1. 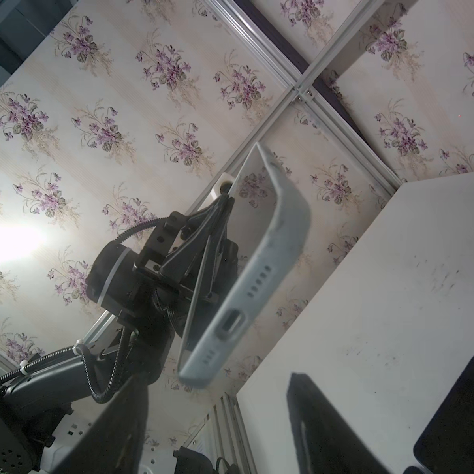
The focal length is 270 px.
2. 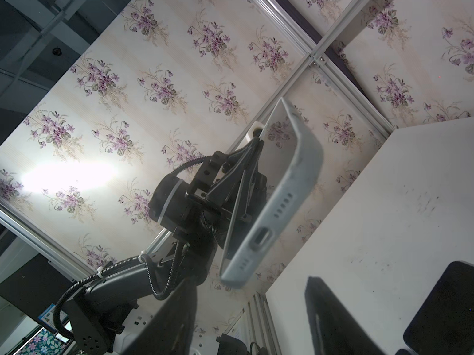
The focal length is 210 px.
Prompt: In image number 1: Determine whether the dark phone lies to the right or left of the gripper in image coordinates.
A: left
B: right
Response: B

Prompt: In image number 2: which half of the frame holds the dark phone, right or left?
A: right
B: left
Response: A

